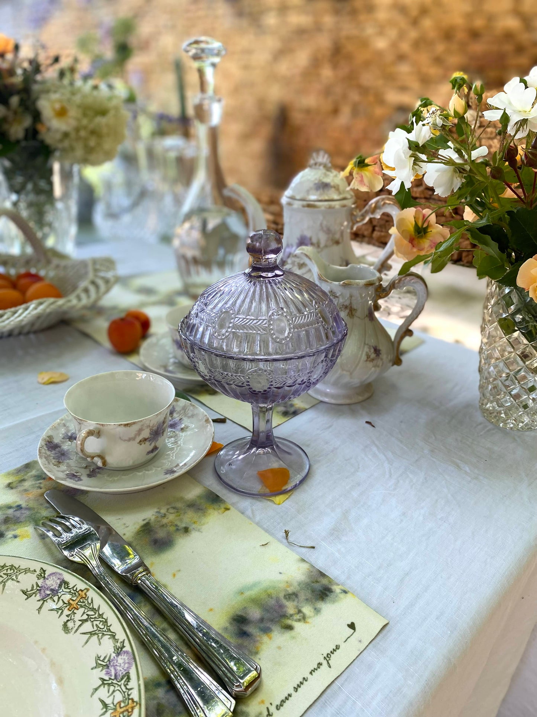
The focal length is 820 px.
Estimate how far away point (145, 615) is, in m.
0.53
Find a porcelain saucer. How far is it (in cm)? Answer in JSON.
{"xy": [129, 480], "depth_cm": 63.5}
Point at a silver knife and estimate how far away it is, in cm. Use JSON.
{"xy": [165, 601], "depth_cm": 53.7}
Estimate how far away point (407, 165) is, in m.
0.64
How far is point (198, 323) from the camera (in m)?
0.63
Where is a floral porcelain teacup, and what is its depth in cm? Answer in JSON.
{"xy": [119, 416], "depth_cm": 69.7}
